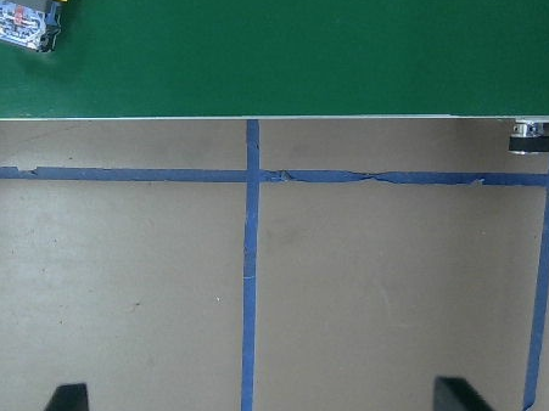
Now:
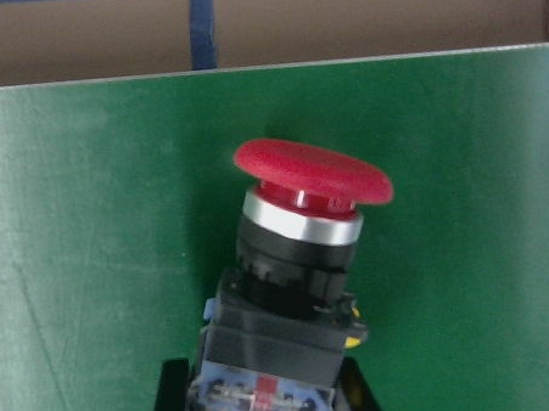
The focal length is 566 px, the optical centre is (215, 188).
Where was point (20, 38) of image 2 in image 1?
out of view
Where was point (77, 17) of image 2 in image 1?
out of view
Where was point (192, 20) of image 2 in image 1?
out of view
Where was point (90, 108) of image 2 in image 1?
out of view
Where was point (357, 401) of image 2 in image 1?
on the gripper
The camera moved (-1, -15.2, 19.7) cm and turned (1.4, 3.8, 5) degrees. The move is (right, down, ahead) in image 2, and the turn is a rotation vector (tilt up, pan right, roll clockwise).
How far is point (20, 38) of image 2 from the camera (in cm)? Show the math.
Same point in image 1: out of view, so can't triangulate
Depth by eye ≈ 22.6 cm
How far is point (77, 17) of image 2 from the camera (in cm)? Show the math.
Same point in image 1: out of view, so can't triangulate
Depth by eye ≈ 22.6 cm
